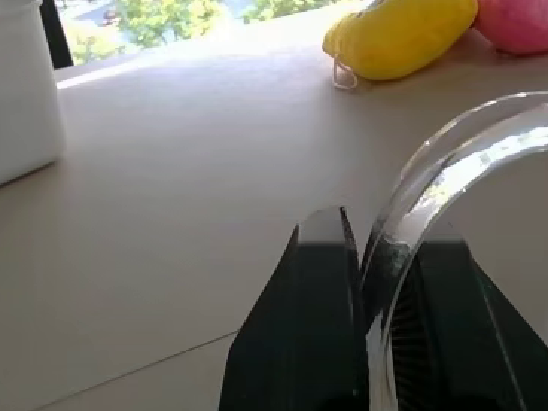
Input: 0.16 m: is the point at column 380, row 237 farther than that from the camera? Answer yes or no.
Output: No.
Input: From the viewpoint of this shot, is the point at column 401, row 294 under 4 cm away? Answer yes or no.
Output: No.
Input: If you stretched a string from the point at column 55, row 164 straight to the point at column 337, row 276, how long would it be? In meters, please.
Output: They're about 0.32 m apart.
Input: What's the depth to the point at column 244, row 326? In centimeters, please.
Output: Maybe 7 cm.
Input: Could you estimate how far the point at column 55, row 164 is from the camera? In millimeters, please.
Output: The camera is 360 mm from the point at column 55, row 164.
